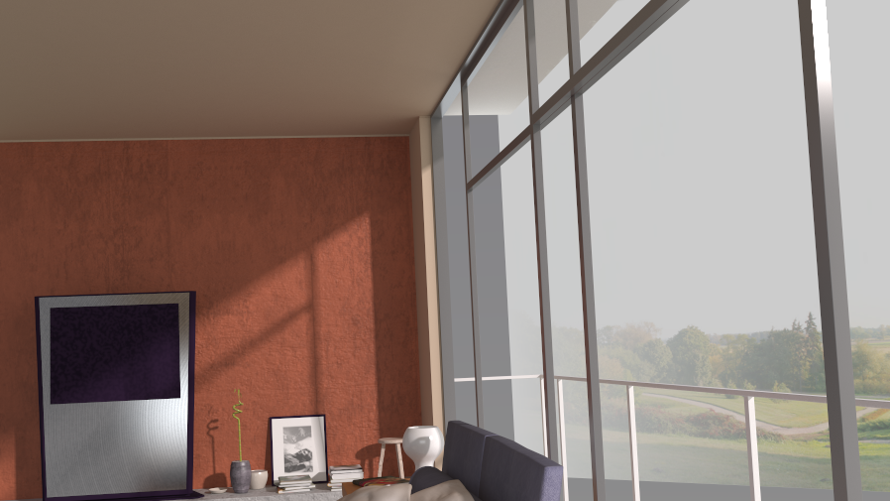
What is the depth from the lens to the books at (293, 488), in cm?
687.0
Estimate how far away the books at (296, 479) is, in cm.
687.5
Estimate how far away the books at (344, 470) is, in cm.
690.3
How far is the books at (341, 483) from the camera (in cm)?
687.3
